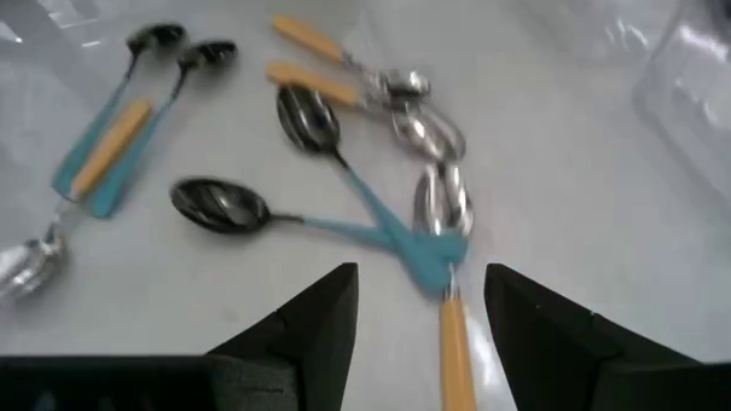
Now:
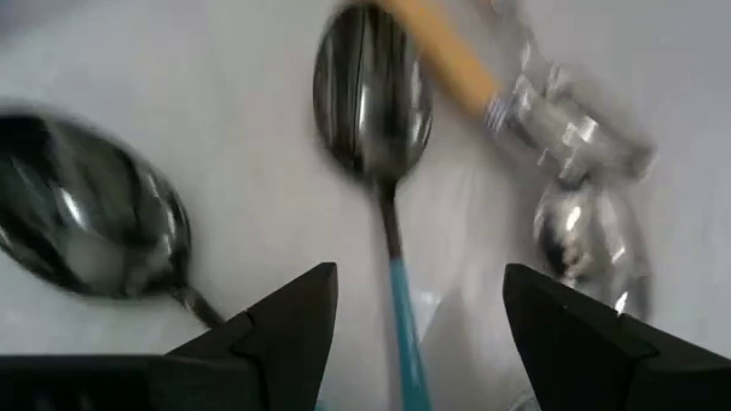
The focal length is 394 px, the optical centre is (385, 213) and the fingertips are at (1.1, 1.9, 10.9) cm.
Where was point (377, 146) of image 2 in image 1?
[318, 133]
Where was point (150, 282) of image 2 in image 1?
[259, 220]
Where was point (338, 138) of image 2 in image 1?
[301, 138]
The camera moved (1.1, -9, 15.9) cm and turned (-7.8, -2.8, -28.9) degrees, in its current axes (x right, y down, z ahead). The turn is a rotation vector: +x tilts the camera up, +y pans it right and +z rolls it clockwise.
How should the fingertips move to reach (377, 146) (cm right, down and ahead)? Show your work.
In image 1: (318, 133)
Lens distortion: small
With the camera's turn undone = (318, 133) rotated by (7.8, 2.8, 28.9) degrees = (397, 59)
Disparity in y = 59 - 146 = -87 px
Pixels from centre = 59 - 213 = -154 px
Depth = (focal length * move down - pixels from centre * move ahead) / disparity = (394 * (-9) - (-154) * 15.9) / (-87) = (-3546 - (-2448.6)) / (-87) = -1097.4 / (-87) = 12.6 cm
Right of the camera = (x - centre x) * depth / focal length = (377 - 385) * 12.6 / 394 = -0.3 cm
Down from the camera = (y - centre y) * depth / focal length = (146 - 213) * 12.6 / 394 = -2.1 cm
Offset = (right, down, depth) - fingertips = (-0.3, -2.1, 12.6) - (1.1, 1.9, 10.9) = (-1.4, -4.0, 1.7) cm
Between the fingers? no
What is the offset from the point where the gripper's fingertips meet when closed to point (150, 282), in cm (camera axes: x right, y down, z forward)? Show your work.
In image 1: (259, 220)
Lens distortion: small
With the camera's turn undone = (259, 220) rotated by (7.8, 2.8, 28.9) degrees = (303, 111)
Disparity in y = 111 - 282 = -171 px
Pixels from centre = 111 - 213 = -102 px
Depth = (focal length * move down - pixels from centre * move ahead) / disparity = (394 * (-9) - (-102) * 15.9) / (-171) = (-3546 - (-1621.8)) / (-171) = -1924.2 / (-171) = 11.3 cm
Right of the camera = (x - centre x) * depth / focal length = (150 - 385) * 11.3 / 394 = -6.7 cm
Down from the camera = (y - centre y) * depth / focal length = (282 - 213) * 11.3 / 394 = 2.0 cm
Offset = (right, down, depth) - fingertips = (-6.7, 2.0, 11.3) - (1.1, 1.9, 10.9) = (-7.8, 0.1, 0.4) cm
Between the fingers? no
